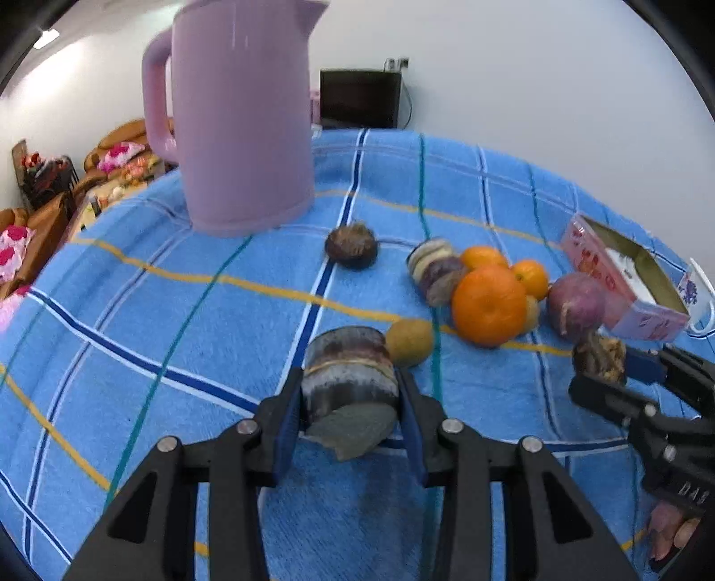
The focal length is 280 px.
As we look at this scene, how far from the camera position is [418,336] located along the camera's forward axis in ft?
0.45

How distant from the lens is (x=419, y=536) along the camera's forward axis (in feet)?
0.27

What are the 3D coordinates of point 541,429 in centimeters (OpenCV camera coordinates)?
(10.8, 7.0, 11.5)

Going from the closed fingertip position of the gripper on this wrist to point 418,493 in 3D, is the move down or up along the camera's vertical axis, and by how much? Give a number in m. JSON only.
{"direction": "down", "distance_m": 0.047}

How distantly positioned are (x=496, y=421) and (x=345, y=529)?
0.304 ft

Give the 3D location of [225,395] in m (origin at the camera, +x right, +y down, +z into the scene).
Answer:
(-0.063, 0.045, 0.124)

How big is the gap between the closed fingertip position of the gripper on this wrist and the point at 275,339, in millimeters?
48

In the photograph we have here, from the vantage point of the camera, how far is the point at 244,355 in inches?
5.57

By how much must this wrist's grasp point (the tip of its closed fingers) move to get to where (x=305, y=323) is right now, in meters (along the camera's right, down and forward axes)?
(-0.026, -0.025, 0.029)

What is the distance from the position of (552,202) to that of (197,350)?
419mm

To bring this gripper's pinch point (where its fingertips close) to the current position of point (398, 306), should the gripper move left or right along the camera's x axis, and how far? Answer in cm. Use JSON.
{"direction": "right", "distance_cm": 3.2}

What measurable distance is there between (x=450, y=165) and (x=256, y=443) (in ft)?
1.11

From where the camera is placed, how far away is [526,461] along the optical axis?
57 millimetres

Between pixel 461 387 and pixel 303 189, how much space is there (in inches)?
8.55

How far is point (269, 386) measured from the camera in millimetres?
130

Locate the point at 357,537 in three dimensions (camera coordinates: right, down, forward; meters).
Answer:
(0.003, 0.096, 0.083)

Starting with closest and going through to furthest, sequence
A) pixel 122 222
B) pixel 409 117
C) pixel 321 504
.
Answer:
pixel 321 504, pixel 122 222, pixel 409 117

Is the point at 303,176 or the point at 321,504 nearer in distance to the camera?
the point at 321,504

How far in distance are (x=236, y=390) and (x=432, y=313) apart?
0.13 m

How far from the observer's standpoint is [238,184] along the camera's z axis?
19.8 centimetres

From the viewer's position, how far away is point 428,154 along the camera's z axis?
0.947 feet

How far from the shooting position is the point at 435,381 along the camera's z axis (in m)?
0.14

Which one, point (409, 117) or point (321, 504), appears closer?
point (321, 504)

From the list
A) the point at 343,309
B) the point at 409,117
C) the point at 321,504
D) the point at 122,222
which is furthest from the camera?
the point at 409,117

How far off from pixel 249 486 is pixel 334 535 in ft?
0.19

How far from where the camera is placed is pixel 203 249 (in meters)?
0.21
